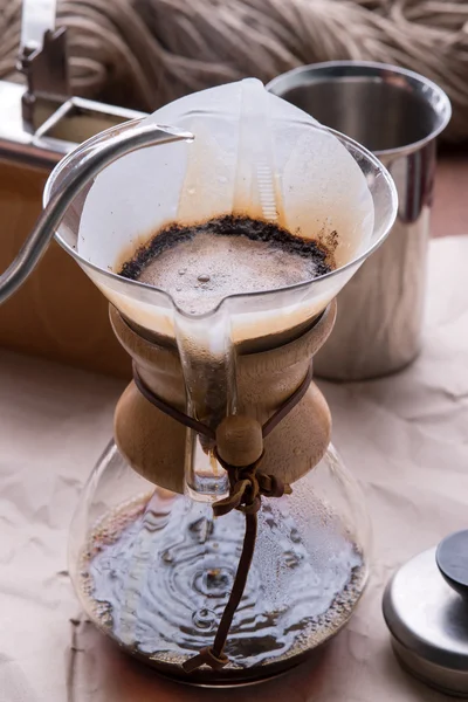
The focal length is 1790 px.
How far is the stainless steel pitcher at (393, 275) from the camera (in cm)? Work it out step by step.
Edge pixels: (345, 60), (397, 371)
Actual size ≈ 16.5 cm
Size in pixels = √((397 − 345)² + (371 − 60)²) = 315 px
Distance from the camera = focal length × actual size ÷ size in pixels = 1790 × 16.5 ÷ 315 = 93.8 cm
